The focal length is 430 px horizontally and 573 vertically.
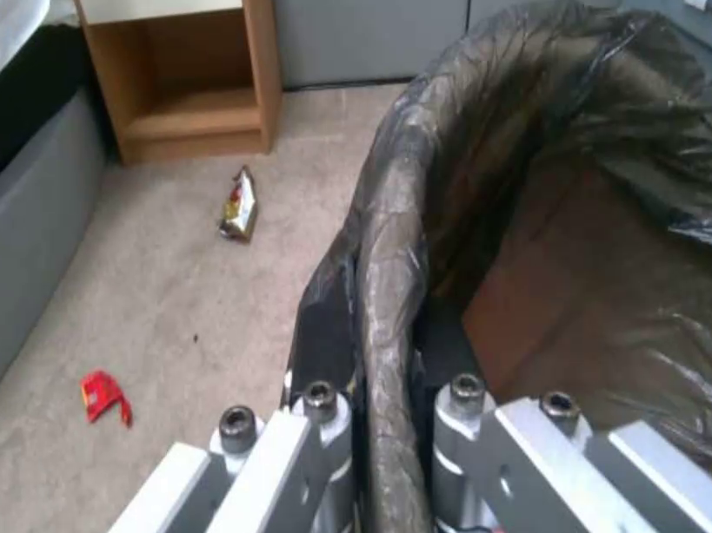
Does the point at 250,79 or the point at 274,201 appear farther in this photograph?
the point at 250,79

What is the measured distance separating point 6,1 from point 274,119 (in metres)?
0.643

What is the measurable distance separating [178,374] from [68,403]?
17.3 centimetres

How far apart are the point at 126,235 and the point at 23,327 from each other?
25.8 centimetres

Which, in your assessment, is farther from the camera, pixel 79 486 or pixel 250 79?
pixel 250 79

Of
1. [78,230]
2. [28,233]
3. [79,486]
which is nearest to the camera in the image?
[79,486]

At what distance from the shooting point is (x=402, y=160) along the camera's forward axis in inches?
5.41

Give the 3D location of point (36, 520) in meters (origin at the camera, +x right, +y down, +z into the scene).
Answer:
(-0.427, 0.255, 0.534)

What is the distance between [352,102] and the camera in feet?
4.418

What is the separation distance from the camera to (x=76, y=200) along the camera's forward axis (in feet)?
2.877

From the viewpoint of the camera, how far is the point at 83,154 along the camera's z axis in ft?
3.007

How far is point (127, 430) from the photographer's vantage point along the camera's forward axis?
62.2 centimetres

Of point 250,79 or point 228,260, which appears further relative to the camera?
point 250,79

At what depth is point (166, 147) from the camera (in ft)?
3.758

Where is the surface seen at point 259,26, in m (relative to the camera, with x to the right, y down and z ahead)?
(-0.242, -0.448, 1.054)

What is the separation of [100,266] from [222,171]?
35.3 cm

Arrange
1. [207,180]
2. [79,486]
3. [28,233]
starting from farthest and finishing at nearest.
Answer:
[207,180]
[28,233]
[79,486]

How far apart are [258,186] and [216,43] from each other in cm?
48.8

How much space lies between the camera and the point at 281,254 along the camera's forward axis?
880 mm

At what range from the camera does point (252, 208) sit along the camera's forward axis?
0.953 m

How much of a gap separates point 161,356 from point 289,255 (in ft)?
0.955

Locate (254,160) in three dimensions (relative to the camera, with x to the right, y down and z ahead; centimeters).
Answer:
(-27.4, -21.3, 113.0)

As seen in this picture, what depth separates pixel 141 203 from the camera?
1002 millimetres
